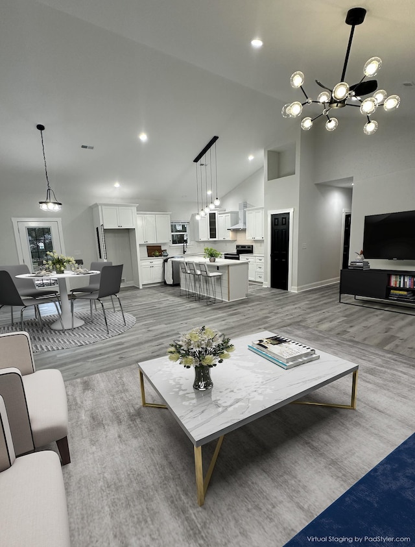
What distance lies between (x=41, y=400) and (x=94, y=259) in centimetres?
625

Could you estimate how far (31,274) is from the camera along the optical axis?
4414mm

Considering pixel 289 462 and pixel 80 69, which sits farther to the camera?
pixel 80 69

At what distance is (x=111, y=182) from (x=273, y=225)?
171 inches

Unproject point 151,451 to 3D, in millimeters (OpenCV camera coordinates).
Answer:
(-379, 1203, 1782)

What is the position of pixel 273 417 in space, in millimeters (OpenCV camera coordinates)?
(528, 1143, 2098)

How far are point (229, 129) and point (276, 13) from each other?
314 centimetres

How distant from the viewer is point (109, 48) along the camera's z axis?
3.56 meters

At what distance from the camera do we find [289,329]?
3902 millimetres

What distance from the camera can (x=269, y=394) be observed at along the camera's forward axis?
5.53 feet

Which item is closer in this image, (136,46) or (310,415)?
(310,415)

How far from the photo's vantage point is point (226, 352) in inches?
67.7

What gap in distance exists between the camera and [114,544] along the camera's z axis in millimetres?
1243

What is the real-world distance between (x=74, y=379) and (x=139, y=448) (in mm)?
1322

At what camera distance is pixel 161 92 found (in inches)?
177

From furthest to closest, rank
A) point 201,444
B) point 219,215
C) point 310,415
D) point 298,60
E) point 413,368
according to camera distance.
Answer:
point 219,215, point 298,60, point 413,368, point 310,415, point 201,444

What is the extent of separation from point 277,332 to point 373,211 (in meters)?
3.41

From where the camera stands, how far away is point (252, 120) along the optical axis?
5672mm

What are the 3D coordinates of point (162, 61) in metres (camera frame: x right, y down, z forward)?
(-0.66, -3.12, 3.89)

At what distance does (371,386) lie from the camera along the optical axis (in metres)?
2.43

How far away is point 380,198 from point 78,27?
553 cm

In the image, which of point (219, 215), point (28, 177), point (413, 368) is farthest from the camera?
point (219, 215)

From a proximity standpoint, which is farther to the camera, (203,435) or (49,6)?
(49,6)
